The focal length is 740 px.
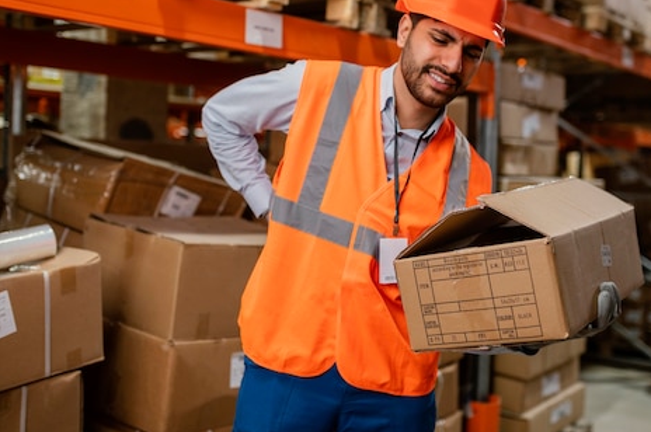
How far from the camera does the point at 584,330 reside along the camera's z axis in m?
2.05

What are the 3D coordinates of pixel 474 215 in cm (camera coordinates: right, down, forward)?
(40, 0, 198)

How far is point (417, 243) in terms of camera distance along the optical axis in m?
1.98

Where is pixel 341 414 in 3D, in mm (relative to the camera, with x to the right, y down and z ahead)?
(49, 581, 2202)

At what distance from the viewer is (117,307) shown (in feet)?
9.70

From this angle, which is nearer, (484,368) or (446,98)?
(446,98)

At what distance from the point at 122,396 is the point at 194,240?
671mm

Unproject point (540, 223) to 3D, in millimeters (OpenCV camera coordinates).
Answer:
(546, 20, 1859)

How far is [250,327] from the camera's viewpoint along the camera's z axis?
2.23m

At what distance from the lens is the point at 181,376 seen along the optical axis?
8.93 feet

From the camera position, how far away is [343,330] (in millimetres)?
2159

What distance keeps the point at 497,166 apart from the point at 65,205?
2294mm

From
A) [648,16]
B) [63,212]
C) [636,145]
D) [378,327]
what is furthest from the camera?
[636,145]

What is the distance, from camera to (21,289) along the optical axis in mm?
2360

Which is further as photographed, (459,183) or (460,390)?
(460,390)

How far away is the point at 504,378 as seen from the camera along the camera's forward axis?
441cm

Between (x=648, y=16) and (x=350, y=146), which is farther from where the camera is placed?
(x=648, y=16)

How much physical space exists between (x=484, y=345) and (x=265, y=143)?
10.5 feet

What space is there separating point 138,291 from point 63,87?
4677 mm

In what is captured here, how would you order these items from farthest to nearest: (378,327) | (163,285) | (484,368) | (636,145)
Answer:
(636,145)
(484,368)
(163,285)
(378,327)

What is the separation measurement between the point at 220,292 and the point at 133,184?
761 mm

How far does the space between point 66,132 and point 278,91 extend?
515cm

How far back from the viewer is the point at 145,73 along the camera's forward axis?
14.3ft
